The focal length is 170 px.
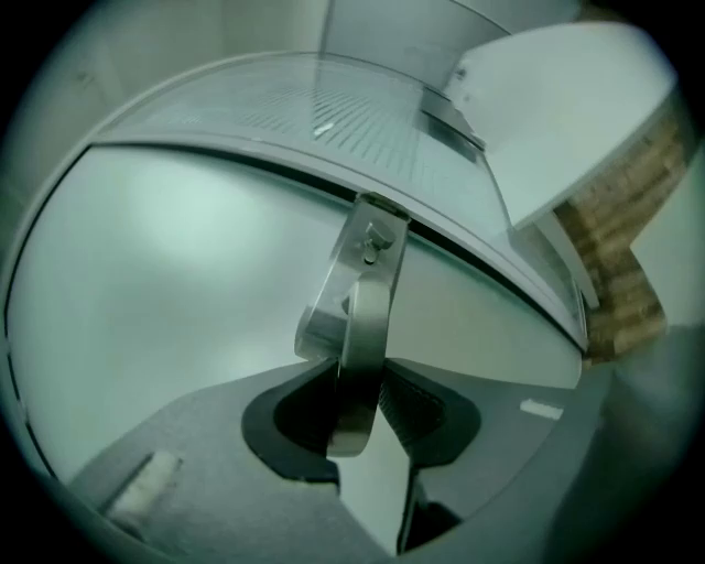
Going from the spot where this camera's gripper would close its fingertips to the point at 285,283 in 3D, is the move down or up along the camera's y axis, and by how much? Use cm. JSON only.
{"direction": "up", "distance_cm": 4.9}

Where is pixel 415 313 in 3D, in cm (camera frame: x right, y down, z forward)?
(6.6, 3.8, 17.3)

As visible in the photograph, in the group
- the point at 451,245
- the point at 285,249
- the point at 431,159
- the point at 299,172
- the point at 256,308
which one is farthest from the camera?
the point at 431,159

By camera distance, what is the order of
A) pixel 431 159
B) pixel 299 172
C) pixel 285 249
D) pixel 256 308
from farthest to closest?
1. pixel 431 159
2. pixel 299 172
3. pixel 285 249
4. pixel 256 308

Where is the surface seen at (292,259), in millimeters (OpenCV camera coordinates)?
(-59, -18, 152)

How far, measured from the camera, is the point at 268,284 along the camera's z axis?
0.449 feet

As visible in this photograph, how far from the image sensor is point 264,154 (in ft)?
0.545

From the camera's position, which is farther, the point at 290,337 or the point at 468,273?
the point at 468,273

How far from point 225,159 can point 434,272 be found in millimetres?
337

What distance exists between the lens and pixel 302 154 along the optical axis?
0.181 metres

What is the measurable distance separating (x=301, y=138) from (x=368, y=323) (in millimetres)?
298

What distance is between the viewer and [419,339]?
0.538 feet

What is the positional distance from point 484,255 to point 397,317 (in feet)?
0.583

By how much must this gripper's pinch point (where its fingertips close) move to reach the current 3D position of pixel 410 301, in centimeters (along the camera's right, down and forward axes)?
(5.3, -2.9, 6.6)

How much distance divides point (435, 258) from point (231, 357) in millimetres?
250

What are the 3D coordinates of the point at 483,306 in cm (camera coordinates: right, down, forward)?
(19.0, 4.2, 21.0)

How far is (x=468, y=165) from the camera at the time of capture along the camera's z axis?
1.227ft

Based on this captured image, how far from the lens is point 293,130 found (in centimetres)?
22.1

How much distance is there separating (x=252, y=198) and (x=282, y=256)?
8.6 cm

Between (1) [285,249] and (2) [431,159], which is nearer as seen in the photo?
(1) [285,249]

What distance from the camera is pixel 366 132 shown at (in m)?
0.274

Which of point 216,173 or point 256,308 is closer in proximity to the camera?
point 256,308

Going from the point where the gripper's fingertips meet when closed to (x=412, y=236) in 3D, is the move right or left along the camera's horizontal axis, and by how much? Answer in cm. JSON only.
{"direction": "right", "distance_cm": 6.9}

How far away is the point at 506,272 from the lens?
222mm

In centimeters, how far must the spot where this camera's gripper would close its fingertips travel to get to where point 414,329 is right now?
7.9

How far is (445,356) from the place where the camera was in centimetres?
16.6

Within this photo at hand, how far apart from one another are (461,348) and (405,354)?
82mm
